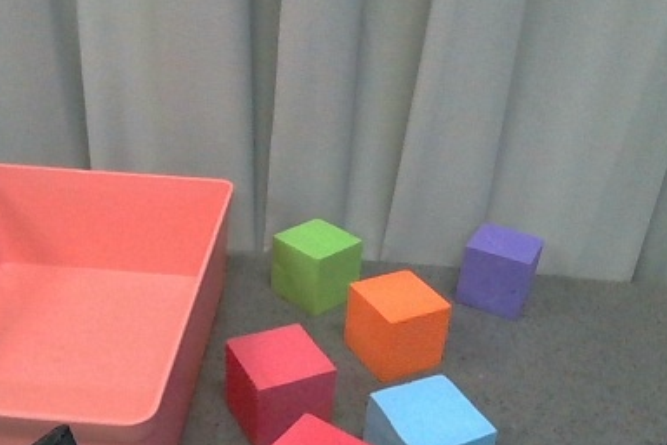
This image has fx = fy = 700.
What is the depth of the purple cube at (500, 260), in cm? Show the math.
Physical size ~ 8.2 cm
Edges: (484, 310), (510, 229)
Size in the image = sqrt((510 - 484)**2 + (310 - 229)**2) = 85 px
Depth = focal length * physical size / size in the image = 700 * 8.2 / 85 = 67.5 cm
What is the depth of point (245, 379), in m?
0.474
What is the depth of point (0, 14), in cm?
62.1
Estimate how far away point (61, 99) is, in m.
0.679
